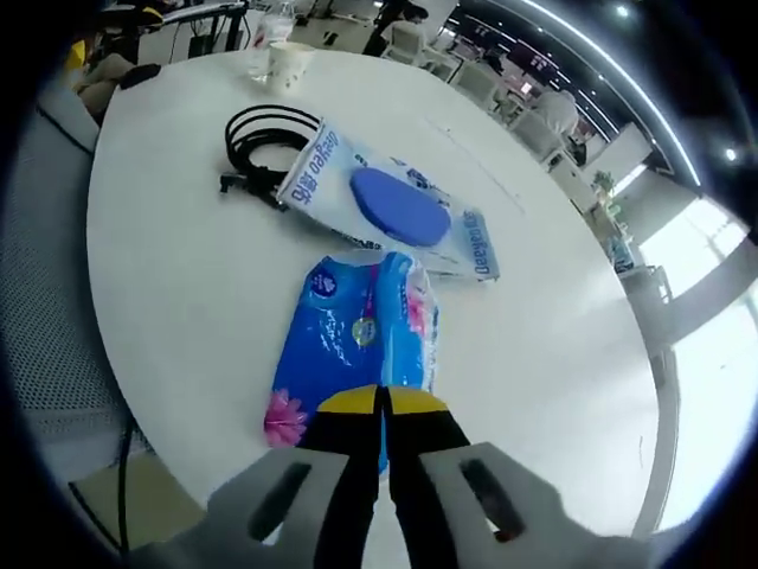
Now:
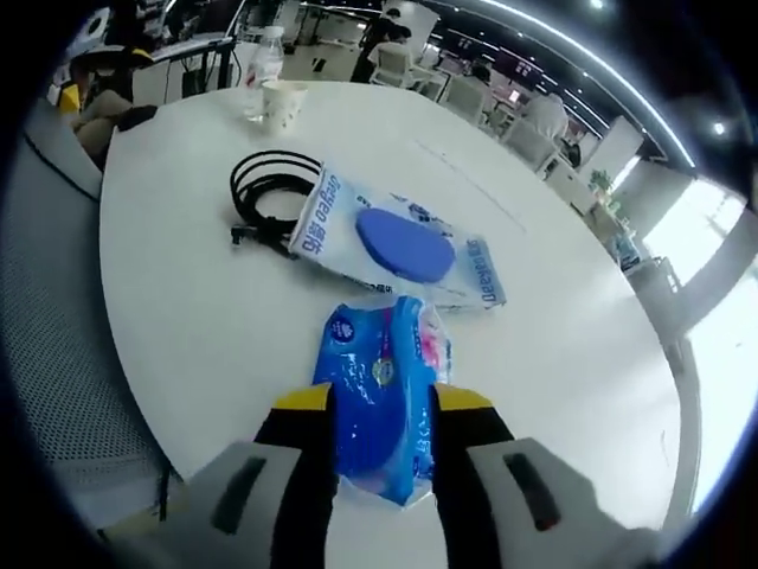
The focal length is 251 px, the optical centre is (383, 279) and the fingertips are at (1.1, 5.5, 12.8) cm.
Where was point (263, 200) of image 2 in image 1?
[257, 153]
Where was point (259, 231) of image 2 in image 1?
[249, 180]
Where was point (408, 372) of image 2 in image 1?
[390, 333]
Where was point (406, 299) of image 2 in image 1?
[395, 255]
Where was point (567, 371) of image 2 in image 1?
[555, 358]
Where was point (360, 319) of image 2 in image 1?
[344, 274]
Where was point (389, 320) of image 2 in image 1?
[375, 277]
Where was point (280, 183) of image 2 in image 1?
[276, 138]
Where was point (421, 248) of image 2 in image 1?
[416, 212]
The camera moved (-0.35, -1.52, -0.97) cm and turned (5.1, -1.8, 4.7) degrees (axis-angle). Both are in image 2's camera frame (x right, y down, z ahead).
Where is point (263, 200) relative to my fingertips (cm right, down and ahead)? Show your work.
In image 1: (257, 153)
Lens distortion: too large to triangulate
Estimated depth ≈ 23.5 cm
Right of the camera ≈ -12.7 cm
Down from the camera ≈ -8.3 cm
Offset = (right, down, depth) − fingertips = (-12.7, -8.3, 23.5) − (1.1, 5.5, 12.8) = (-13.8, -13.8, 10.7) cm
Is that point where the fingertips would close? no
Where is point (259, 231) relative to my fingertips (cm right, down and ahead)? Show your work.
In image 1: (249, 180)
Lens distortion: too large to triangulate
Estimated depth ≈ 19.5 cm
Right of the camera ≈ -10.6 cm
Down from the camera ≈ -4.1 cm
Offset = (right, down, depth) − fingertips = (-10.6, -4.1, 19.5) − (1.1, 5.5, 12.8) = (-11.7, -9.6, 6.7) cm
Is that point where the fingertips would close? no
